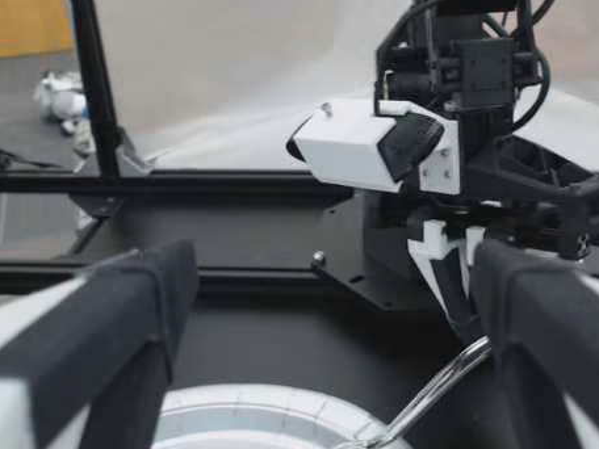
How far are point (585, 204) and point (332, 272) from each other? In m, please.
About 0.242 m
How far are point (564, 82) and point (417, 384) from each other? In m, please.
About 0.483 m
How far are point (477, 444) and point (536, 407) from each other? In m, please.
About 0.400 m
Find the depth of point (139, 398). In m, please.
About 0.105 m
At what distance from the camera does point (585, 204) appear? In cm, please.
About 40.7 cm
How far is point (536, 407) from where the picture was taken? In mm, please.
About 103 mm
